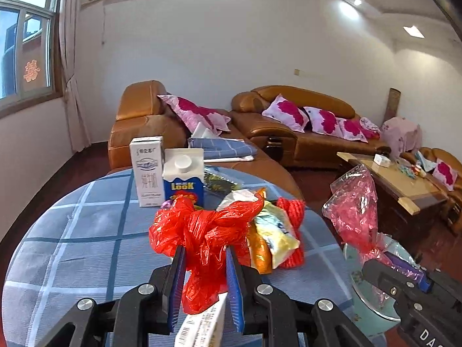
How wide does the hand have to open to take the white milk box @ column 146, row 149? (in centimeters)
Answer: 5.2 cm
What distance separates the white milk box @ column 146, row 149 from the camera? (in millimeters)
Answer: 324 mm
